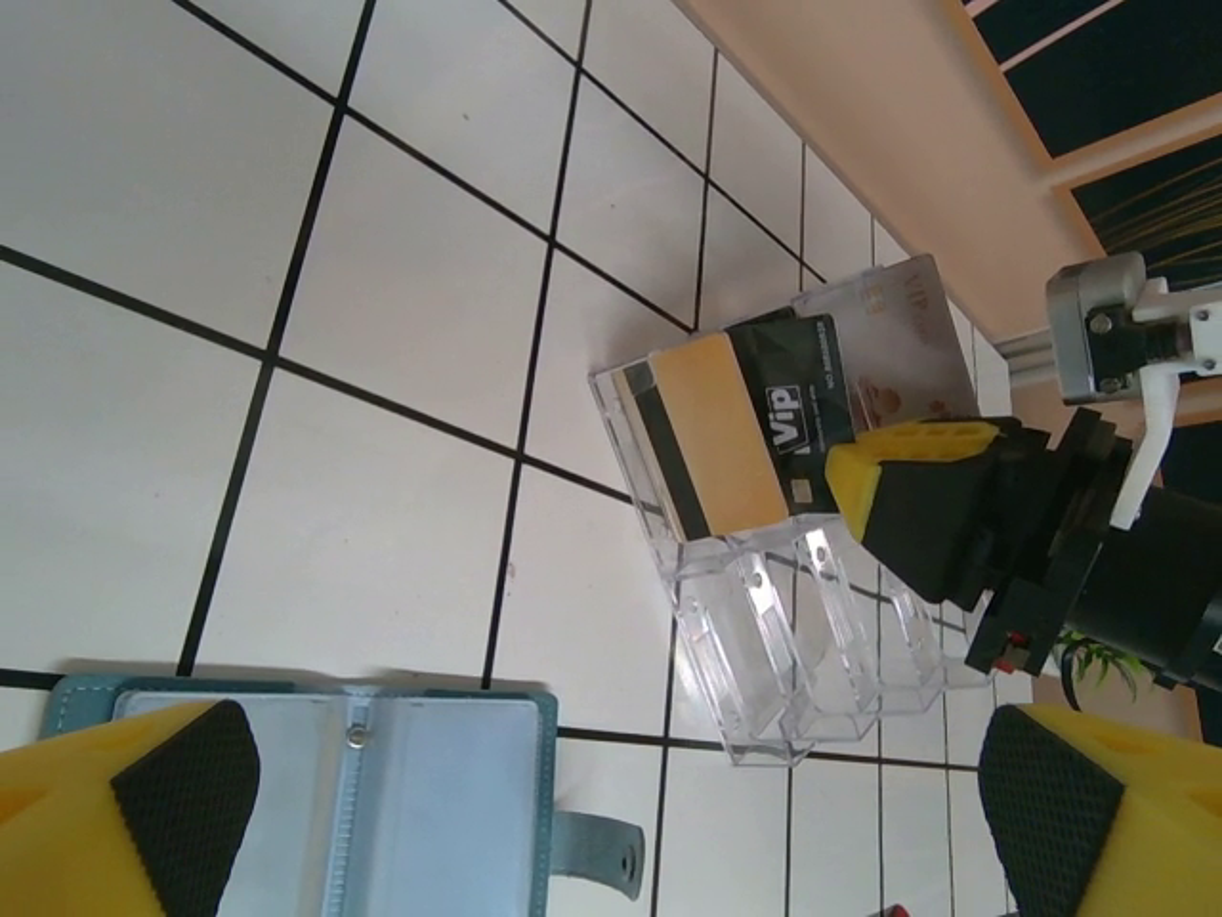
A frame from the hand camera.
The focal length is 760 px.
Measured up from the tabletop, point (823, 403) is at 8 cm.
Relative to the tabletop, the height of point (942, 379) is 11 cm.
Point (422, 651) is 0 cm above the tabletop.
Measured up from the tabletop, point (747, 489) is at 4 cm.
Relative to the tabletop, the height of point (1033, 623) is 15 cm.
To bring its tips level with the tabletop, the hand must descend 16 cm.
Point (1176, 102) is 19 cm above the tabletop.
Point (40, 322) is 0 cm above the tabletop.
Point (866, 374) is 8 cm above the tabletop.
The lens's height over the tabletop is 23 cm.
